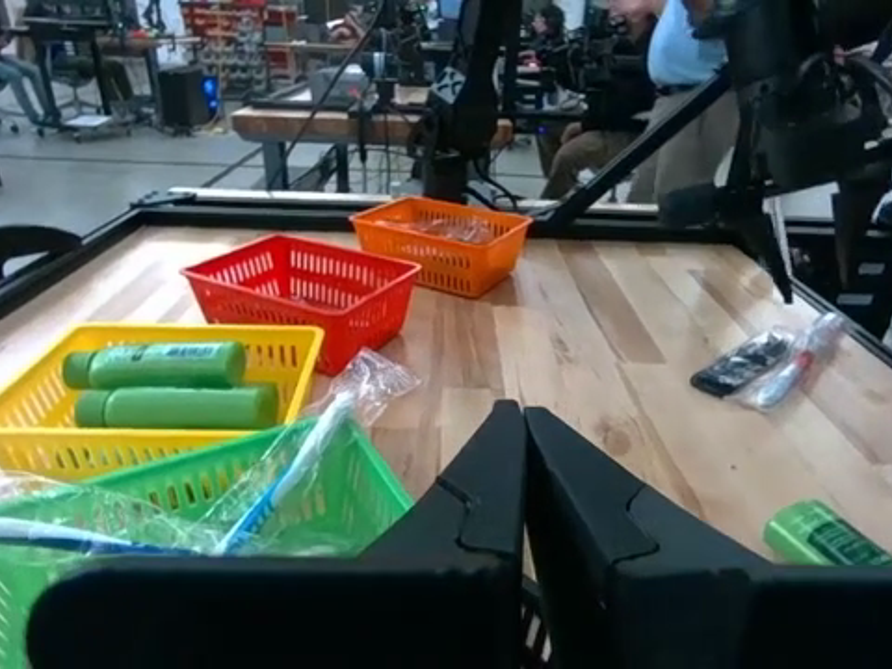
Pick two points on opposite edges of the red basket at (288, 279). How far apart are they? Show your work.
True size ≈ 17.4 cm
Opposite edges: (187, 278), (401, 325)
Apparent size = √((401 − 187)² + (325 − 278)²) = 219 px
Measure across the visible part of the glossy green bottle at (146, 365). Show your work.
True size ≈ 11.1 cm
Opposite edges: (64, 365), (244, 365)
Apparent size = 244 − 64 = 180 px
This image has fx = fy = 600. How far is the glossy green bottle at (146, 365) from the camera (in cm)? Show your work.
Distance = focal length × true size / apparent size = 600 × 11.1 / 180 = 37.0 cm
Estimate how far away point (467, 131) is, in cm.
68.4
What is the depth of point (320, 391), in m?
0.435
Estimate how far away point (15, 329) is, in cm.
51.7
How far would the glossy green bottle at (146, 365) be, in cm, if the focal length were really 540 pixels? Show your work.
Distance = focal length × true size / apparent size = 540 × 11.1 / 180 = 33.3 cm
